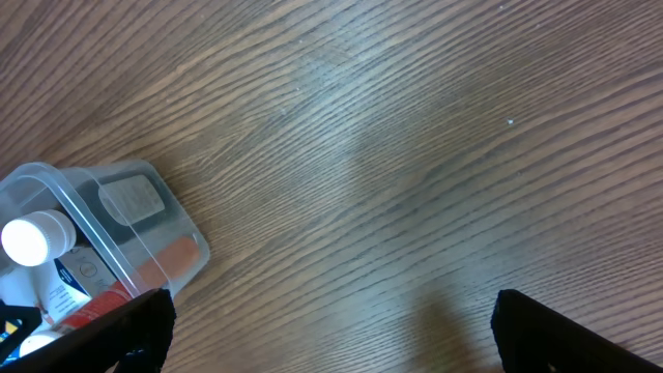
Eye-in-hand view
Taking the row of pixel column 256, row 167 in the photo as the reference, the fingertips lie below it.
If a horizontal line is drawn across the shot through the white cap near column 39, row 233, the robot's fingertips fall below it.
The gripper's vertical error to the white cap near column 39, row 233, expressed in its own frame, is 3 centimeters down.
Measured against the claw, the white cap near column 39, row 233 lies left.
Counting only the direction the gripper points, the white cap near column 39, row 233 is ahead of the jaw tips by 9 centimeters.
